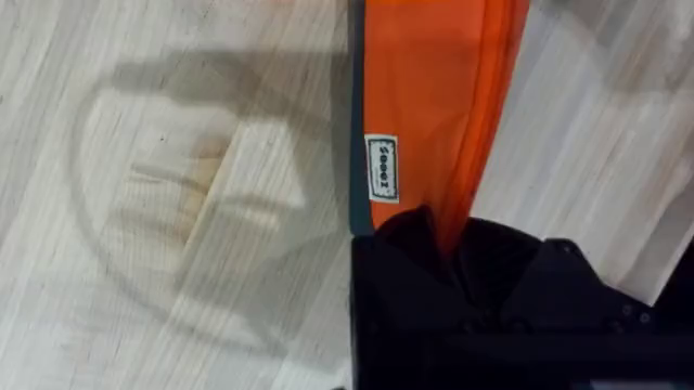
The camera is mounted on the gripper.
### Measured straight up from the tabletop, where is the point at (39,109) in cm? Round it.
Roughly 0 cm.

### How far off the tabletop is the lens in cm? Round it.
Roughly 25 cm.

